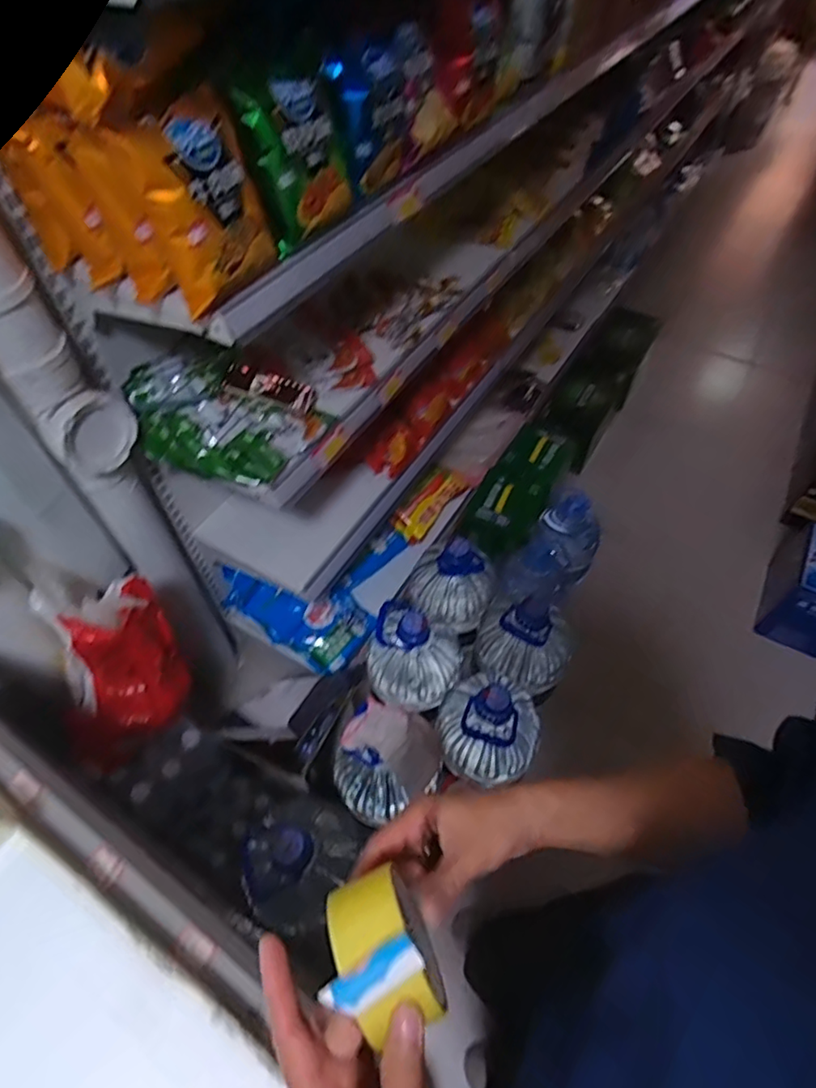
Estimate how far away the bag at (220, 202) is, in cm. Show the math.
Opposite edges: (170, 106), (237, 291)
True size ≈ 21.5 cm
Size in the image = √((237 - 170)² + (291 - 106)²) = 197 px
Focal length ≈ 570 px
Distance = focal length × true size / size in the image = 570 × 21.5 / 197 = 62.2 cm
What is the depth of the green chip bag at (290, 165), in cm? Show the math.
Opposite edges: (269, 76), (320, 231)
True size ≈ 19.9 cm
Size in the image = √((320 - 269)² + (231 - 76)²) = 163 px
Distance = focal length × true size / size in the image = 570 × 19.9 / 163 = 69.6 cm
